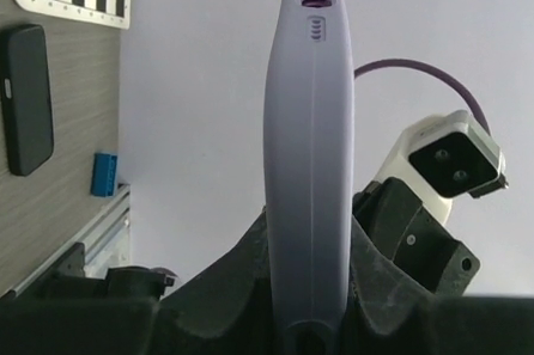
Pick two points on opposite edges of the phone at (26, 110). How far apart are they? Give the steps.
Real span ≈ 15.4 cm
Endpoints: (18, 26), (33, 171)
Span in the image = √((33 - 18)² + (171 - 26)²) = 146 px
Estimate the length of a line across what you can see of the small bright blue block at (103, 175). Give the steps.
Real span ≈ 6.3 cm
Endpoints: (103, 196), (105, 153)
Span in the image = √((105 - 103)² + (196 - 153)²) = 43 px
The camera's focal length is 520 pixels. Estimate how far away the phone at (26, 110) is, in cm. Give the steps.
Distance = focal length · real span / span in the image = 520 · 15.4 / 146 = 54.8 cm
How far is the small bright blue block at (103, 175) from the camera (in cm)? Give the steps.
Distance = focal length · real span / span in the image = 520 · 6.3 / 43 = 76.2 cm
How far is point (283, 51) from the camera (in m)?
0.080
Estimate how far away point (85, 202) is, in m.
0.732
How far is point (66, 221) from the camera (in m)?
0.678
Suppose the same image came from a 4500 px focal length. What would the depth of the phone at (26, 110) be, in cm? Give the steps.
Distance = focal length · real span / span in the image = 4500 · 15.4 / 146 = 474.7 cm
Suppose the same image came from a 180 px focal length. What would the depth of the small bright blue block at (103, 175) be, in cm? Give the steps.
Distance = focal length · real span / span in the image = 180 · 6.3 / 43 = 26.4 cm
